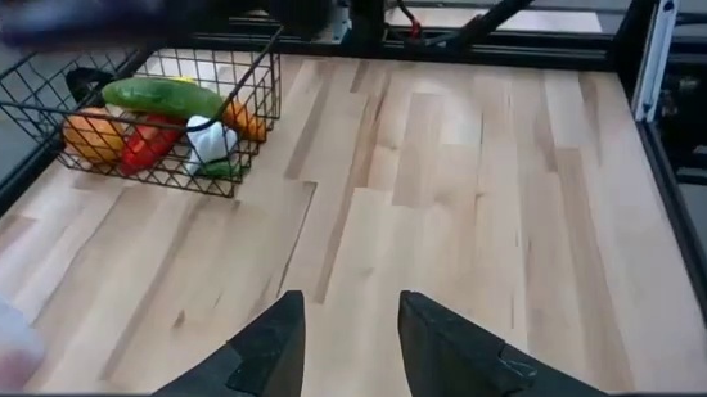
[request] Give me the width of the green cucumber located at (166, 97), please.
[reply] Close to 4.4 cm.
